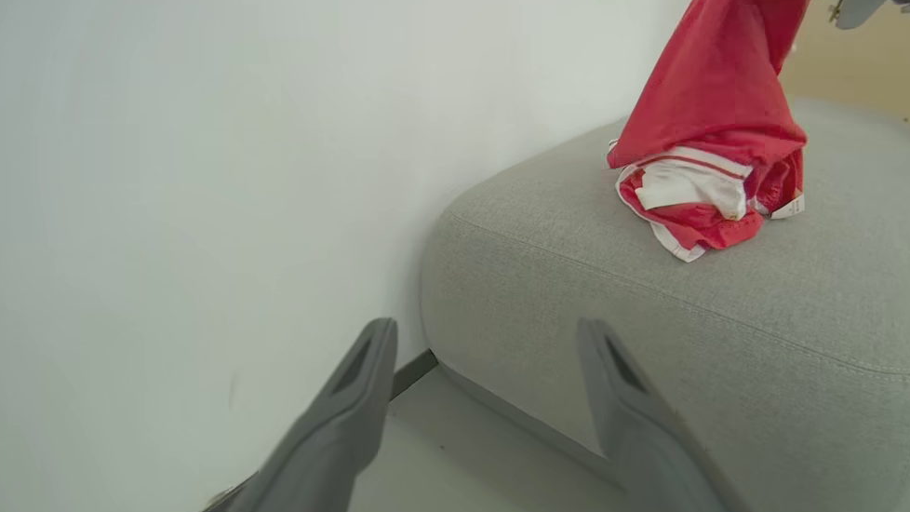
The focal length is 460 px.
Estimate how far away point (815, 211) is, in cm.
50.0
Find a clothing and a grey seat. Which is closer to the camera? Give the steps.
Clothing: at (705, 155), depth ≈ 44.1 cm
Grey seat: at (788, 332), depth ≈ 37.9 cm
Depths: 37.9 < 44.1
Closer to the camera: grey seat
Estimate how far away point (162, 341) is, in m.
0.426
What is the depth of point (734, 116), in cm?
42.6
